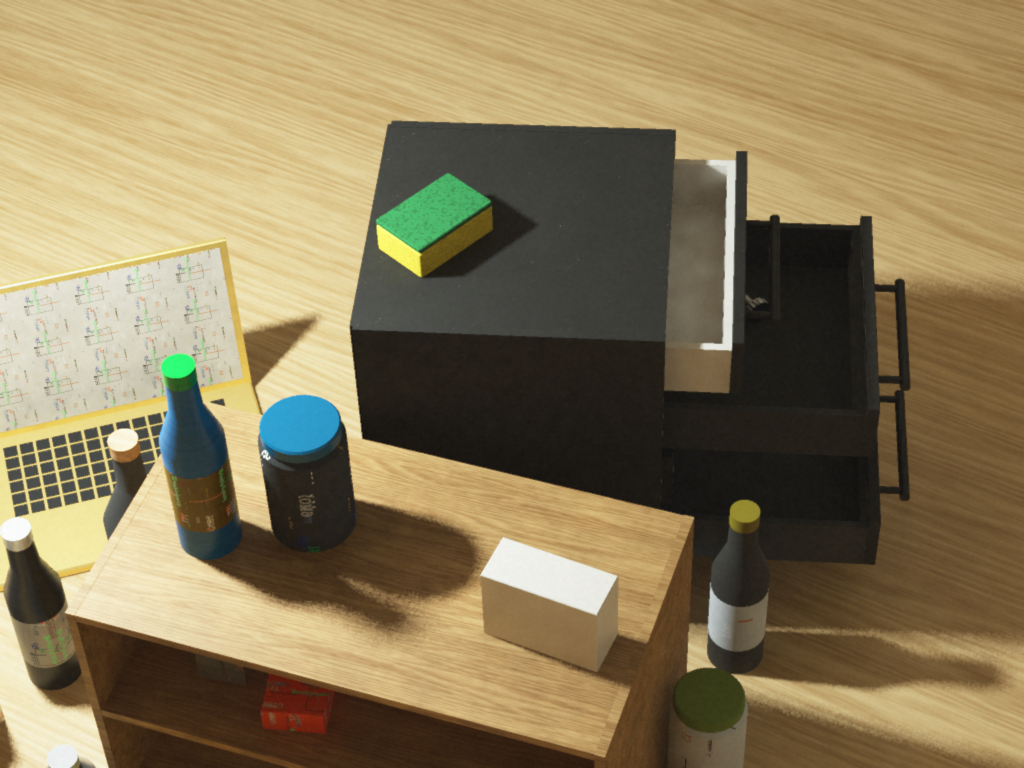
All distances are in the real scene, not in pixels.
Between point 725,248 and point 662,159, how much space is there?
11.9 centimetres

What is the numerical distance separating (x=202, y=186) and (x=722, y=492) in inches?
35.77

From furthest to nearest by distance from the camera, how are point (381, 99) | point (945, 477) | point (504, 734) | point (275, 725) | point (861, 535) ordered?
point (381, 99) > point (945, 477) > point (861, 535) > point (275, 725) > point (504, 734)

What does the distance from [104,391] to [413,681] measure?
2.567 ft

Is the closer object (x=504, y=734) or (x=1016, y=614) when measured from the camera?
(x=504, y=734)

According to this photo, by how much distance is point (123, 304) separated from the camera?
2.552 metres

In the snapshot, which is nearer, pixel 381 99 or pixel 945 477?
pixel 945 477

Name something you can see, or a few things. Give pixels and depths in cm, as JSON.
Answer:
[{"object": "bottle", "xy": [38, 610], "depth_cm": 227.5}, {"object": "laptop", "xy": [104, 382], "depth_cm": 260.7}]

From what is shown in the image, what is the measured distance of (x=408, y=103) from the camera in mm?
3044

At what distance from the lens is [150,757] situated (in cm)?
229.7

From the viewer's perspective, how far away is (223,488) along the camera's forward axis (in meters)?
2.038

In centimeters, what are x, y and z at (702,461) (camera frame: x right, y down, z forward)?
(21.0, 8.5, 244.3)

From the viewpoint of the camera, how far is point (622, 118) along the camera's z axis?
9.871ft

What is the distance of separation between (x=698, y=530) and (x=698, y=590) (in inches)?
5.51

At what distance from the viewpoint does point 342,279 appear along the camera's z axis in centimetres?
280.3

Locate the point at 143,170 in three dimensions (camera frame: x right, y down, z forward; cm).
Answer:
(-49.1, -28.5, 296.1)

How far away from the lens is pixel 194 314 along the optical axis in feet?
8.486

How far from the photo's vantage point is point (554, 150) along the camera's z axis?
2.301 metres
